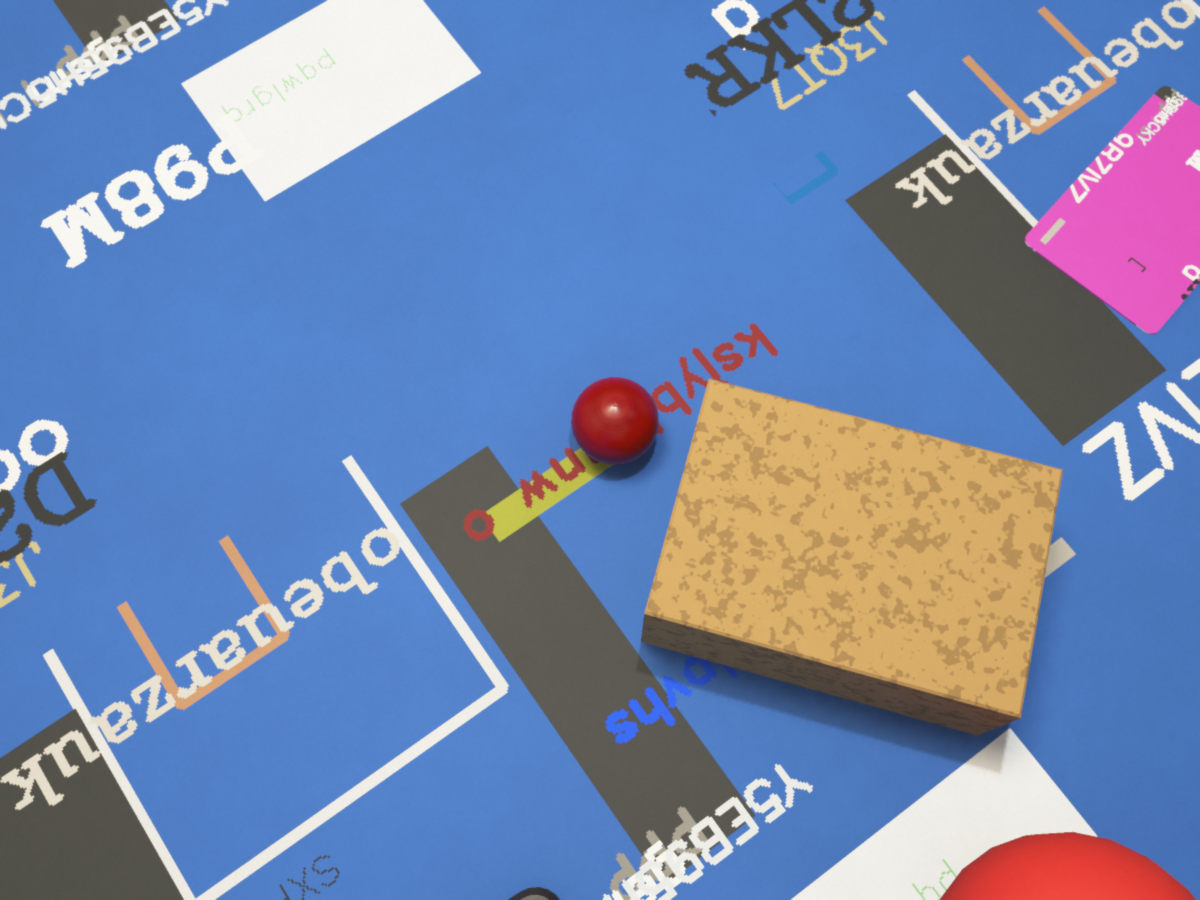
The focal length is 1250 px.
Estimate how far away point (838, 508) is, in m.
0.355
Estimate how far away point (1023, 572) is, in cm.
34.9
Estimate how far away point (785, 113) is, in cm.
44.9
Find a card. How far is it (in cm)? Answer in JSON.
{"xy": [1134, 216], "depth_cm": 43.3}
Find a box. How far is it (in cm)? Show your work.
Pixel: (856, 559)
Edge pixels: (672, 513), (1039, 607)
Apparent size = sqrt((1039 - 672)**2 + (607 - 513)**2) = 379 px
Real size ~ 10.4 cm
Depth = focal length * real size / apparent size = 1250 * 10.4 / 379 = 34.3 cm
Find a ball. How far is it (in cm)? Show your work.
Pixel: (614, 420)
Edge pixels: (584, 389), (645, 451)
Apparent size = sqrt((645 - 584)**2 + (451 - 389)**2) = 87 px
Real size ~ 2.7 cm
Depth = focal length * real size / apparent size = 1250 * 2.7 / 87 = 38.8 cm
